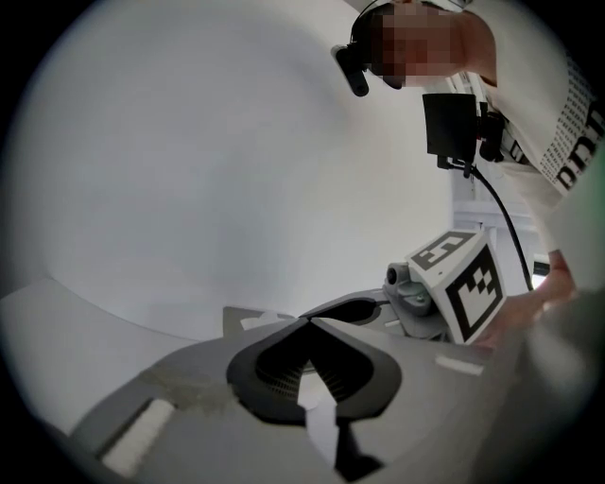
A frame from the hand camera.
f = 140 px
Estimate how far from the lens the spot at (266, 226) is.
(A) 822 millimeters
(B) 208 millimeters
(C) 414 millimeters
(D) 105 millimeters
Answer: (B) 208 millimeters
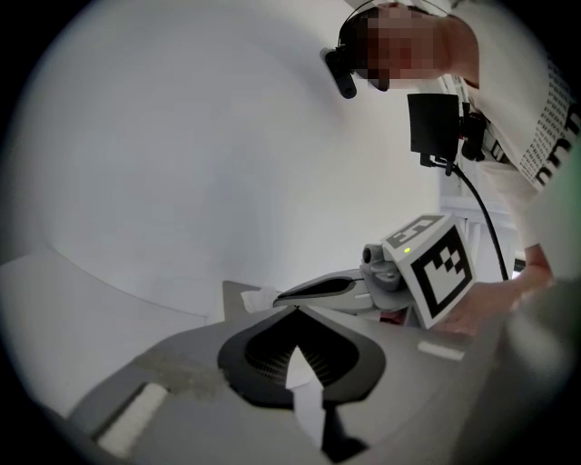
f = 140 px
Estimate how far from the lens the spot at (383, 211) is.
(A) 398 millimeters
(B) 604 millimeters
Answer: (A) 398 millimeters
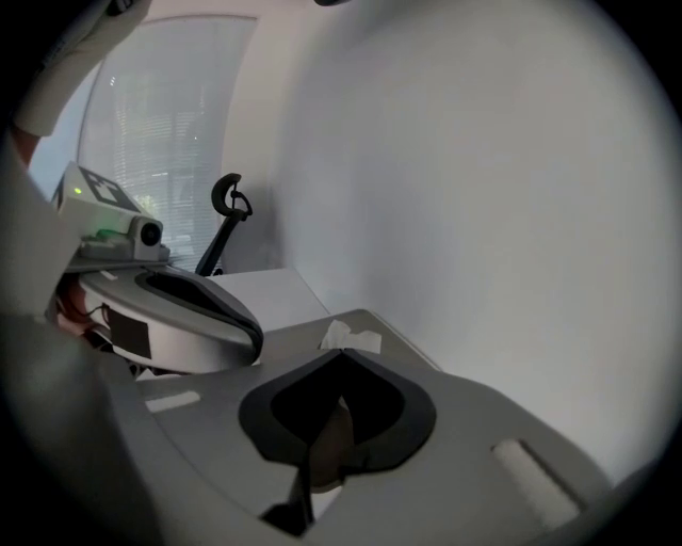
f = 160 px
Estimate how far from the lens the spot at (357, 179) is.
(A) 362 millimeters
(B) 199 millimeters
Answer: (B) 199 millimeters
